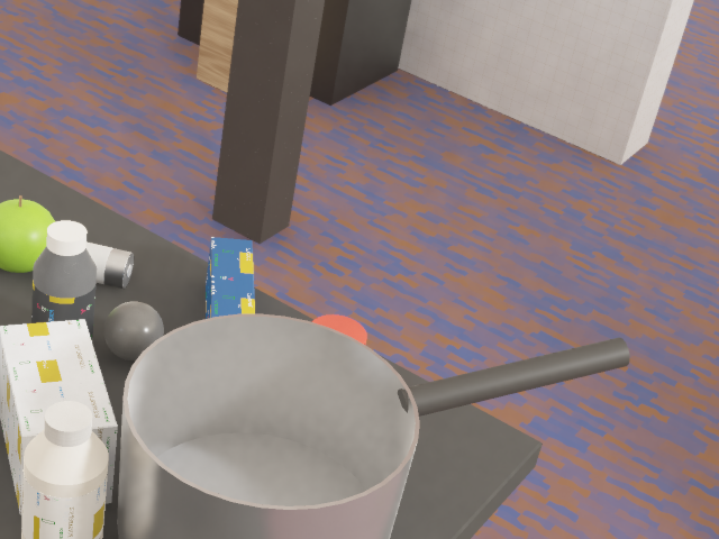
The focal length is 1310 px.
Need depth of the bottle at 64,277 from the camera. In centimetres, please. Digits only. 100.6
Give me the depth of the pot at 289,428. In centimetres, please. Digits only. 101.1
Estimate the camera's range to the ball at 132,329. In centimetres, please. Digits only. 104.0
Range to point 525,474? In centimetres, please. Digits only. 106.8
Which is farther away in this picture, point 627,336 or point 70,281? point 627,336
